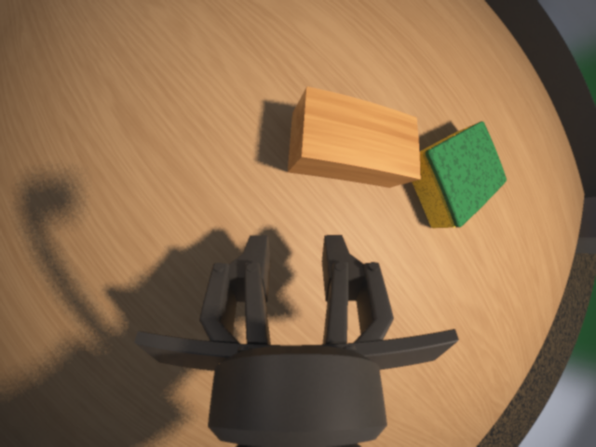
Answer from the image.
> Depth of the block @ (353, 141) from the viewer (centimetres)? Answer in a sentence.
The depth of the block @ (353, 141) is 14.2 centimetres.
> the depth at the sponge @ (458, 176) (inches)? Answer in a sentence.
Seen from the camera, the sponge @ (458, 176) lies at a depth of 6.6 inches.
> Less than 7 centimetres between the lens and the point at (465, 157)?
No.
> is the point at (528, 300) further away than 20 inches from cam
No.
